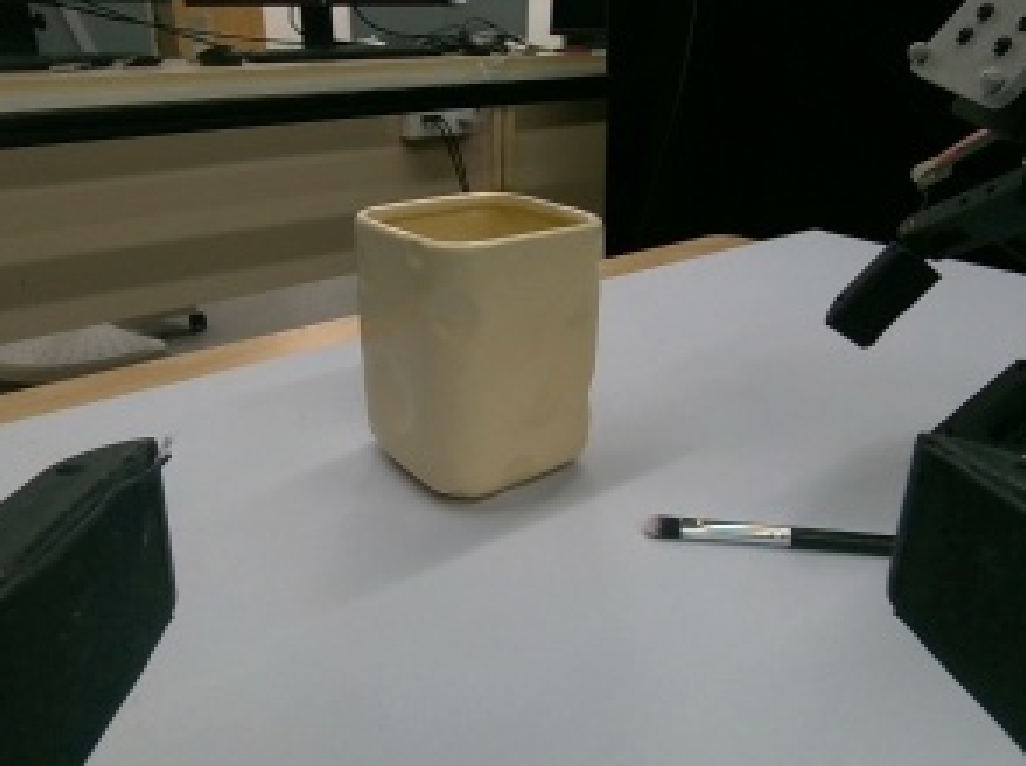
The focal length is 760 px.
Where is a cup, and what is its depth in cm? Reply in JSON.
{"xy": [477, 260], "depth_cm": 26.6}
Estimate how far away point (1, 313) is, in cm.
131.2
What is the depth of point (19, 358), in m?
1.77
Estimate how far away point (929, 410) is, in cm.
38.5
